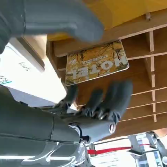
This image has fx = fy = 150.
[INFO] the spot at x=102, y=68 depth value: 0.123 metres
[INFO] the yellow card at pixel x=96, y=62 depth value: 0.131 metres
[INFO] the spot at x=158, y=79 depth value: 0.180 metres
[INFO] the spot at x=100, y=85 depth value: 0.201 metres
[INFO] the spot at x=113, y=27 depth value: 0.143 metres
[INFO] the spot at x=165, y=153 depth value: 1.495 metres
